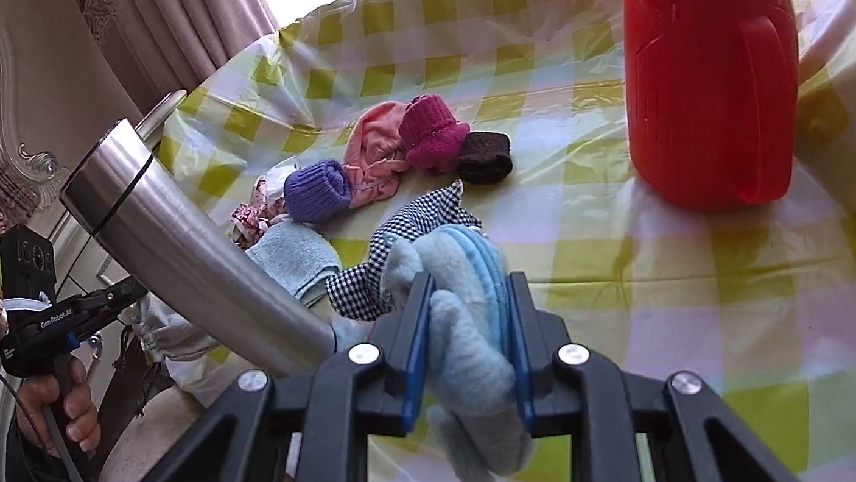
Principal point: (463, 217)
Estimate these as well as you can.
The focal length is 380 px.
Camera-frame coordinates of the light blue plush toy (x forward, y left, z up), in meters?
(0.101, 0.001, -0.030)
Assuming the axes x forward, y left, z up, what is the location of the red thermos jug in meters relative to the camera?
(0.158, -0.124, 0.077)
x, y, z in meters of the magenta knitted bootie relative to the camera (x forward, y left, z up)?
(0.341, 0.036, 0.054)
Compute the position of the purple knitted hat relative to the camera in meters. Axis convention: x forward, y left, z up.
(0.334, 0.146, -0.002)
